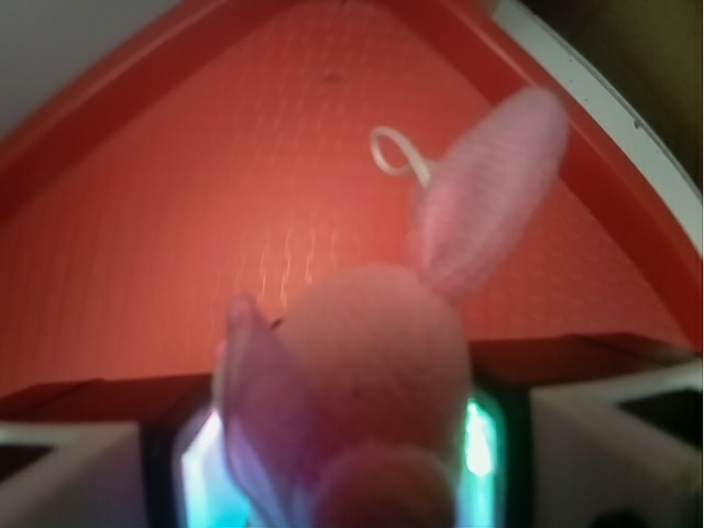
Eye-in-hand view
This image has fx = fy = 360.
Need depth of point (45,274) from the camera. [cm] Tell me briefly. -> The camera is 12.8 cm from point (45,274).
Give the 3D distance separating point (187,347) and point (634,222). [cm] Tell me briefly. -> I'd say 17.5 cm.
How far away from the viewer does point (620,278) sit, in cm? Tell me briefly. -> Depth: 14.0 cm.
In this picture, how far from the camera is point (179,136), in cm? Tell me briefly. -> Maybe 13.9 cm.
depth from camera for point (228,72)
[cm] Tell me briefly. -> Its depth is about 14.5 cm.
